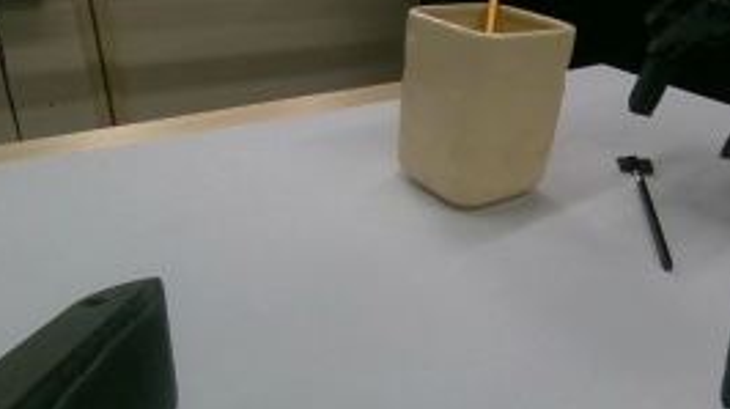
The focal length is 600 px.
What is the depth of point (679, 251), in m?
0.36
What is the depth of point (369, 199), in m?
0.39
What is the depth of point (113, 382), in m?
0.07
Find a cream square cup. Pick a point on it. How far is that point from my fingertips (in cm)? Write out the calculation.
Where the fingertips would meet: at (444, 295), depth ~ 11.2 cm
Cream square cup: at (484, 78), depth ~ 32.9 cm
Ahead = object depth - fingertip depth = 32.9 - 11.2 = 21.7 cm
Right of the fingertips ~ 4.3 cm
Down from the fingertips ~ -10.8 cm
Distance = sqrt(ahead**2 + right**2 + down**2) = sqrt(21.7**2 + 4.3**2 + (-10.8)**2) = 24.6 cm
